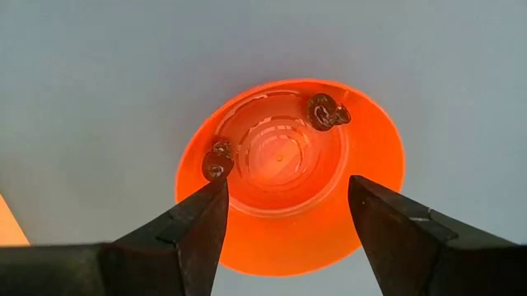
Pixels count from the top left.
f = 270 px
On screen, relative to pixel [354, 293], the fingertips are higher.
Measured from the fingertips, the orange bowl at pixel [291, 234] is 0.08 metres away.
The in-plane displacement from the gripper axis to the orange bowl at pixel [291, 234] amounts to 0.01 metres to the right and 0.06 metres down.
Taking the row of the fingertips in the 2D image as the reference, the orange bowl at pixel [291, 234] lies below it.
